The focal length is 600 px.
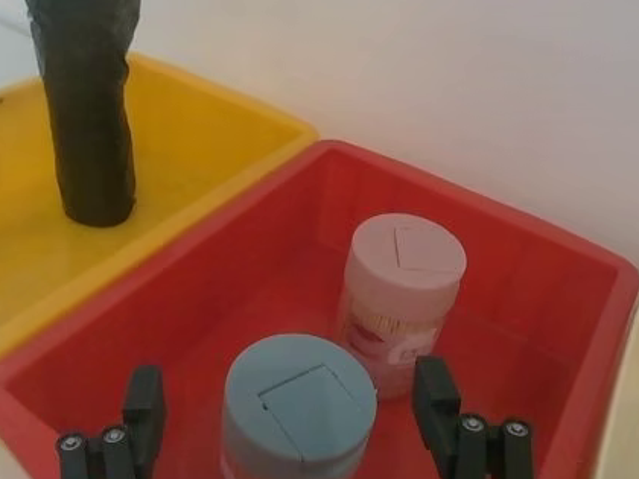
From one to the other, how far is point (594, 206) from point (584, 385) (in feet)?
0.546

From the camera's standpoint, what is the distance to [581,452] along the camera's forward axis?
207 mm

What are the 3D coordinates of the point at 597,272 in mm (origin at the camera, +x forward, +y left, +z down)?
(296, -131, 16)

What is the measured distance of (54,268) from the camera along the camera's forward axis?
13.05 inches

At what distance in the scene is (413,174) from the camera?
0.338 m

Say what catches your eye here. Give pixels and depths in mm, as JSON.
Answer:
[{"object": "pink-lidded jar", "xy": [400, 282], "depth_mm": 244}, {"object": "blue-lidded jar", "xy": [297, 403], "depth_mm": 188}]

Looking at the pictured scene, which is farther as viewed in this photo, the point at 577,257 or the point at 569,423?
the point at 577,257

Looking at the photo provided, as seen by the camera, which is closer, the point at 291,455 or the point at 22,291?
the point at 291,455

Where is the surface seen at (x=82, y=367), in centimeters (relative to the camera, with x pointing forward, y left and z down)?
(22.8, 9.4, 5.1)

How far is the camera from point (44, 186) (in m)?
0.384

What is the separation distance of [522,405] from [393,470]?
7.8cm

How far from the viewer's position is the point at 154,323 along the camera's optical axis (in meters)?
0.261

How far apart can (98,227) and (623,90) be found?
30.7 cm

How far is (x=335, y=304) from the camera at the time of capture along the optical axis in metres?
0.341

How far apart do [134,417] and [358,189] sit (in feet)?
0.742

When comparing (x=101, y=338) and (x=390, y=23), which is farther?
(x=390, y=23)

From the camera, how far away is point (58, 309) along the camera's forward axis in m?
0.222

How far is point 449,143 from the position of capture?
39.2 centimetres
